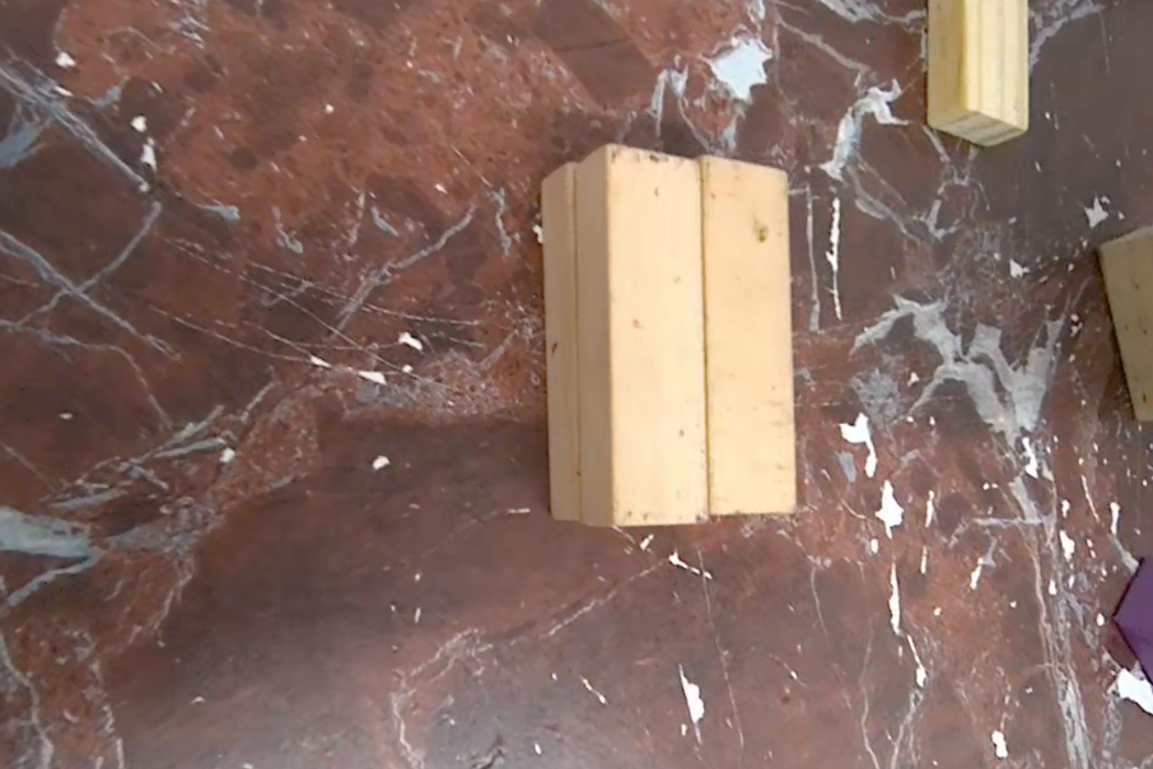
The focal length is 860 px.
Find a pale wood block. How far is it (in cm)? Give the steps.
Location: (746, 234)
Edges: (744, 164), (752, 512)
Span in the image = √((752 - 744)² + (512 - 164)²) = 348 px
Real span ≈ 7.4 cm
Depth = focal length × real span / span in the image = 860 × 7.4 / 348 = 18.3 cm
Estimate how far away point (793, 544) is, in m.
0.23
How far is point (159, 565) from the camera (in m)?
0.17
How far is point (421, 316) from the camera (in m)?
0.19
